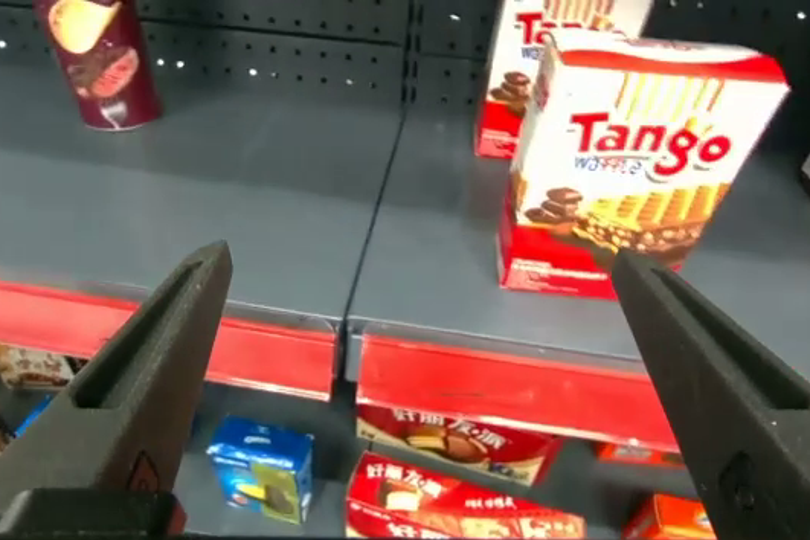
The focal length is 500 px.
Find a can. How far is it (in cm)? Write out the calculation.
Pixel: (92, 28)
Opposite edges: (63, 70), (144, 49)
Apparent size = sqrt((144 - 63)^2 + (70 - 49)^2) = 84 px
True size: about 6.4 cm
Distance from the camera = focal length * true size / apparent size = 500 * 6.4 / 84 = 38.1 cm
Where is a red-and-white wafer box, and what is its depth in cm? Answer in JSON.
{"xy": [505, 90], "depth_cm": 37.8}
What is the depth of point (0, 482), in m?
0.063
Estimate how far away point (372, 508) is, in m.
0.498
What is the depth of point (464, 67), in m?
0.453
